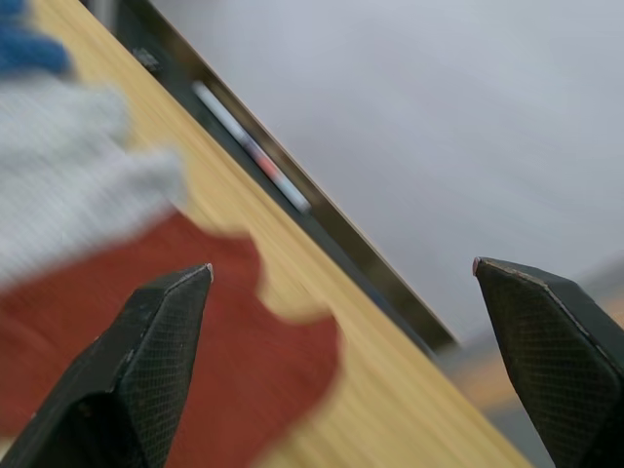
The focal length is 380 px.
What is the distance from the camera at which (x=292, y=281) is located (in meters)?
0.293

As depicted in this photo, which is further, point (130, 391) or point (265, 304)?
point (265, 304)

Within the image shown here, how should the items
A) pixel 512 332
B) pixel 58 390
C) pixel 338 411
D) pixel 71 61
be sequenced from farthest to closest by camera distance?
pixel 71 61, pixel 338 411, pixel 512 332, pixel 58 390

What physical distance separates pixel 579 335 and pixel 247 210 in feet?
0.932

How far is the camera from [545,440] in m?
0.072

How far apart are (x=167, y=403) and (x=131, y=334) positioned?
0.016 meters

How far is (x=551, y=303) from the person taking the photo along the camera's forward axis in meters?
0.071

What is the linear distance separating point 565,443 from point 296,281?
0.235 meters

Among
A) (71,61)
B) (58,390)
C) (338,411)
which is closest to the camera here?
(58,390)

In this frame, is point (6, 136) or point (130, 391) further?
point (6, 136)

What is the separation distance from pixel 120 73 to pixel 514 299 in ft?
1.329

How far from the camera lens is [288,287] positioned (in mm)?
287

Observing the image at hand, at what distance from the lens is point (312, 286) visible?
0.976 feet

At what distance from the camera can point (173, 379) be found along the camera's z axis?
75 millimetres

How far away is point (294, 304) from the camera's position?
27.8cm

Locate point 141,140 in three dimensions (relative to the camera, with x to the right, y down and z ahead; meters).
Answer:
(-0.148, -0.078, 0.324)

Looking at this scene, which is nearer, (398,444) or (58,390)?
(58,390)

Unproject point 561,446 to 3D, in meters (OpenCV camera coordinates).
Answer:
(0.044, 0.039, 0.067)

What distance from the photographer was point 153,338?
0.220ft

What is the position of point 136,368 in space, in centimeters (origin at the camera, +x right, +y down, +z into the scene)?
(-2.9, 2.2, 6.1)

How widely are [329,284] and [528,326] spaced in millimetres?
232

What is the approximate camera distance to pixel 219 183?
334 mm

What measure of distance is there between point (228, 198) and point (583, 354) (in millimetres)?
294
